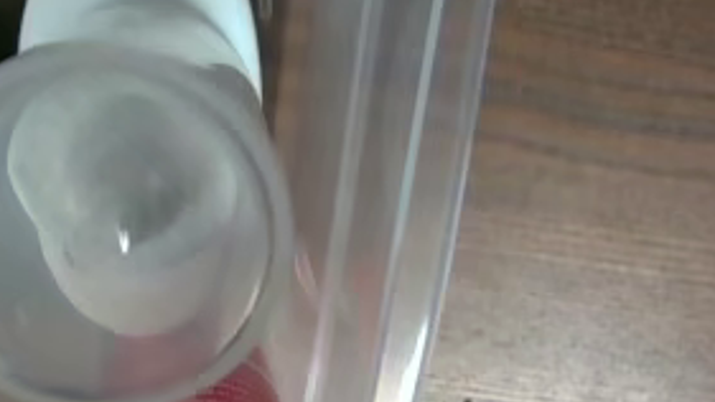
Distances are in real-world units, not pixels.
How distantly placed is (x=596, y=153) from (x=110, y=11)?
0.521ft

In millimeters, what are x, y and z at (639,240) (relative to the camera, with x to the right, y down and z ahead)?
(72, 10, 235)

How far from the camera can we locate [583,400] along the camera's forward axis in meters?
0.246

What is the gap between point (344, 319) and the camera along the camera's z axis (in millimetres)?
226

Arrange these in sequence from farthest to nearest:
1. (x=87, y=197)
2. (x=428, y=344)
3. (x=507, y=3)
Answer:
(x=428, y=344), (x=507, y=3), (x=87, y=197)

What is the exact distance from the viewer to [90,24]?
0.307 feet

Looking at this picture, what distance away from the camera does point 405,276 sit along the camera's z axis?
22.6 cm

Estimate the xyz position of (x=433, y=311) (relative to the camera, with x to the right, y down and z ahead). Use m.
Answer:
(0.019, 0.029, 0.230)

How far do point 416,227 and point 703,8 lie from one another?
0.087 meters

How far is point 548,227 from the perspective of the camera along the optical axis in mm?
229

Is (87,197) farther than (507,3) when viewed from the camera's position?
No

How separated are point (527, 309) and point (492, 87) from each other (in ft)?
0.201

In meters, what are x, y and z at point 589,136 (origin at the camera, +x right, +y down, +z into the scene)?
(0.057, -0.017, 0.224)

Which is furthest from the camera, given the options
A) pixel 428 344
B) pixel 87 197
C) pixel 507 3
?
pixel 428 344

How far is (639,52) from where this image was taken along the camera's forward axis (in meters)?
0.220

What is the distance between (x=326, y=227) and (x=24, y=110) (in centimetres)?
14.4

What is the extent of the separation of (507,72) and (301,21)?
5.3cm

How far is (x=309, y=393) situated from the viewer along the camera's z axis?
230mm

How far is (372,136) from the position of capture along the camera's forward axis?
0.213m

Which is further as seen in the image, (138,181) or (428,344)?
(428,344)

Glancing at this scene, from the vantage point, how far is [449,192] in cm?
22.1

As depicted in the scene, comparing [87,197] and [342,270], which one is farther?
[342,270]

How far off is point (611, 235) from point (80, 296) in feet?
0.581
